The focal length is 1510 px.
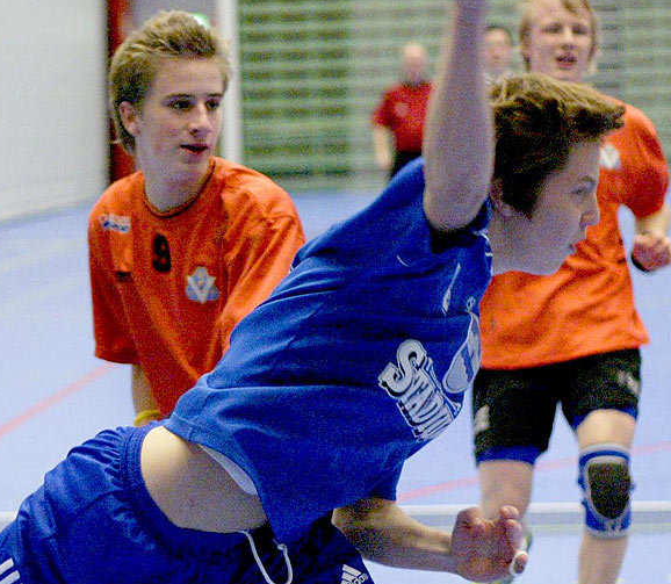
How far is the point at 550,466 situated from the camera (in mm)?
6378

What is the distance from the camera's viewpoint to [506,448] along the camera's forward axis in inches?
154

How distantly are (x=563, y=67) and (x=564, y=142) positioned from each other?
197cm

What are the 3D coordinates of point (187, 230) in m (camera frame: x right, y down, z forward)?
(-0.28, -0.11, 2.83)

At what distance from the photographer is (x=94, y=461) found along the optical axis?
2.24 meters

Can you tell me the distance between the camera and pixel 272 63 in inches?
904

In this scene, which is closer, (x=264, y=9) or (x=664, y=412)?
(x=664, y=412)

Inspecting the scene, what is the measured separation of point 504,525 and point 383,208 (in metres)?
0.55

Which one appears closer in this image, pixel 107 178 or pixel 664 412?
pixel 664 412

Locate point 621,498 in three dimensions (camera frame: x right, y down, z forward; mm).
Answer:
(719, 519, 3767)

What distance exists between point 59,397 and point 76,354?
4.76 ft

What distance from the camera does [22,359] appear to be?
929 centimetres

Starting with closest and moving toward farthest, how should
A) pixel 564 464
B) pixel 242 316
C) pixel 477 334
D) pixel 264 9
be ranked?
pixel 477 334 → pixel 242 316 → pixel 564 464 → pixel 264 9

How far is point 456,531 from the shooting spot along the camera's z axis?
2.25m

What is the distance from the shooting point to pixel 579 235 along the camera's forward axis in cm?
219

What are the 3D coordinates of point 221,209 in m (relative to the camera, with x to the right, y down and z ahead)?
(-0.21, -0.15, 2.83)

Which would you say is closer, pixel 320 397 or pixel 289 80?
pixel 320 397

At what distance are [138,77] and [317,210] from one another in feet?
49.7

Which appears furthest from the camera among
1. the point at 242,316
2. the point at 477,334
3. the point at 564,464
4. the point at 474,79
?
the point at 564,464

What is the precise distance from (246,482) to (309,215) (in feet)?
49.6

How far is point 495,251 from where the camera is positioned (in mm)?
2175

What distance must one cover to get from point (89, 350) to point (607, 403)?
626cm

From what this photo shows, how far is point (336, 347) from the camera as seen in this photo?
2.06 meters
